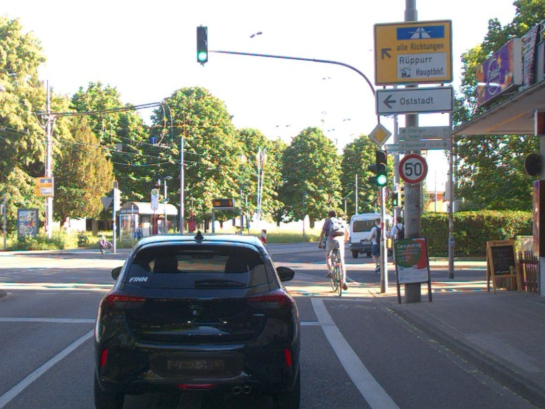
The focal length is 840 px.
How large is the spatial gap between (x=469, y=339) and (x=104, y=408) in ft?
18.7

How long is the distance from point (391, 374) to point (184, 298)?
323 centimetres

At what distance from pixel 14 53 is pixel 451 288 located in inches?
1768

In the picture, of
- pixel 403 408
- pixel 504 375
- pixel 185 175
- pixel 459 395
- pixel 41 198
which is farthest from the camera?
pixel 185 175

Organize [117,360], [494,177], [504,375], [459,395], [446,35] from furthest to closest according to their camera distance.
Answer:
[494,177], [446,35], [504,375], [459,395], [117,360]

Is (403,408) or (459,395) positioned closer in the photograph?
(403,408)

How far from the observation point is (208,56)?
20.0 metres

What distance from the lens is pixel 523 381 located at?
8.06m

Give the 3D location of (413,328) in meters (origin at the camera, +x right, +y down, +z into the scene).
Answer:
(2.16, 1.82, 12.95)

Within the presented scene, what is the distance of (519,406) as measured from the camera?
7.44 m

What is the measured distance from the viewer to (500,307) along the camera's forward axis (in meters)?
14.4

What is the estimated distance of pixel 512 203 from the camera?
39.1m

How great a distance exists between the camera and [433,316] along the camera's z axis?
13522 millimetres

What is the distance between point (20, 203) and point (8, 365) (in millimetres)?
52709

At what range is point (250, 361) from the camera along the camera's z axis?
6338mm

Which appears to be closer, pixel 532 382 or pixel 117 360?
pixel 117 360

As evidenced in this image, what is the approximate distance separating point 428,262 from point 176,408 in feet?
97.5

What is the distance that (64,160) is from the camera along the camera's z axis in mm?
61806

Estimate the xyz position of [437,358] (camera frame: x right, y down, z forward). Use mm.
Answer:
(1945, 1727, 9940)

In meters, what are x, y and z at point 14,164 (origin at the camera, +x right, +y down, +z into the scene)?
(-18.27, -2.71, 58.66)

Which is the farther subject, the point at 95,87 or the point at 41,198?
the point at 95,87

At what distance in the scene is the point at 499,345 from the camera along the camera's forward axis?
10.1 m

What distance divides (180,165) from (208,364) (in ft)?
222
